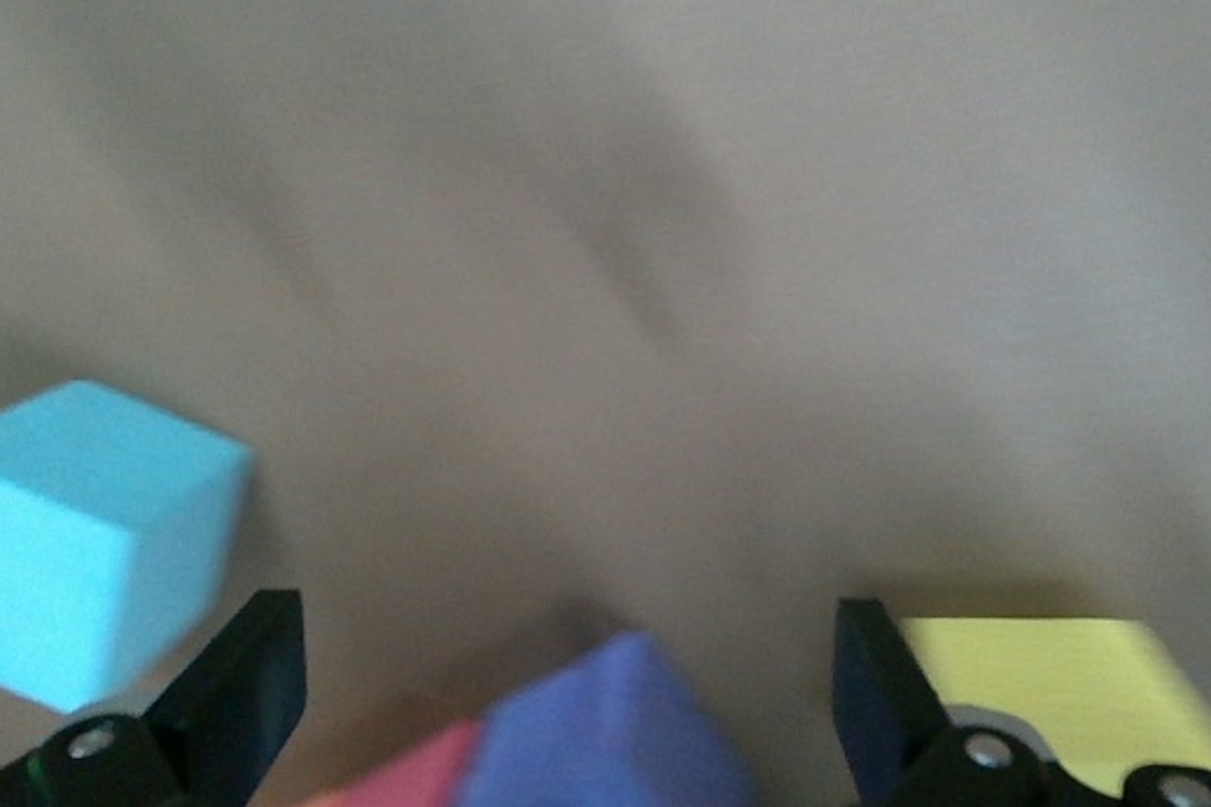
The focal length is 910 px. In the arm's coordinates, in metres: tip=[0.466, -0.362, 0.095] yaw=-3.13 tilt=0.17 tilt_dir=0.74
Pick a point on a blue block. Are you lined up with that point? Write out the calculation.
Blue block: at (68, 518)
Going straight down, the gripper lands at: (637, 442)
Error right in the picture ≈ -0.140 m
Error up in the picture ≈ -0.003 m
Picture right, in the arm's axes = (cos(yaw), sin(yaw)) = (cos(-3.13), sin(-3.13)) = (-1.000, -0.012)
Picture up, in the arm's axes = (-sin(yaw), cos(yaw)) = (0.012, -1.000)
Move = error right × picture right + error up × picture up = -0.140 × (-1.000, -0.012) + (-0.003) × (0.012, -1.000) = (0.140, 0.005) m
Goal = tip + move = (0.466, -0.362) + (0.140, 0.005) = (0.606, -0.357) m
Distance to move = √(0.140² + 0.005²) = 0.140 m
Lined up (within 0.02 m)? 0.140 ≥ 0.02, so no
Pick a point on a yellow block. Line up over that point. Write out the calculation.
Yellow block: at (1095, 682)
Going straight down, the gripper lands at: (637, 442)
Error right in the picture ≈ 0.121 m
Error up in the picture ≈ -0.050 m
Picture right, in the arm's axes = (cos(yaw), sin(yaw)) = (cos(-3.13), sin(-3.13)) = (-1.000, -0.012)
Picture up, in the arm's axes = (-sin(yaw), cos(yaw)) = (0.012, -1.000)
Move = error right × picture right + error up × picture up = 0.121 × (-1.000, -0.012) + (-0.050) × (0.012, -1.000) = (-0.122, 0.049) m
Goal = tip + move = (0.466, -0.362) + (-0.122, 0.049) = (0.344, -0.313) m
Distance to move = √((-0.122)² + 0.049²) = 0.131 m
Lined up to begin with (within 0.02 m)? 0.131 ≥ 0.02, so no
